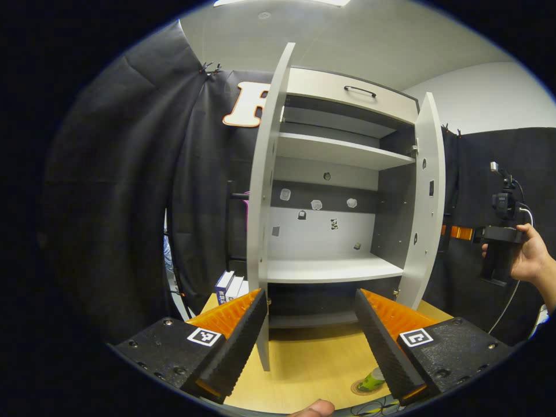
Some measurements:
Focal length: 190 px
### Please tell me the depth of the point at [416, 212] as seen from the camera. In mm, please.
455

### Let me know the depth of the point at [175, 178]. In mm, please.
711

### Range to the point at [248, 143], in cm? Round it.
77

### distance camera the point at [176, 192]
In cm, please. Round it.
72

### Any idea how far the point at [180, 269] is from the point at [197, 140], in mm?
671

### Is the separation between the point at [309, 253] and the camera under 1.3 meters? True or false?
True

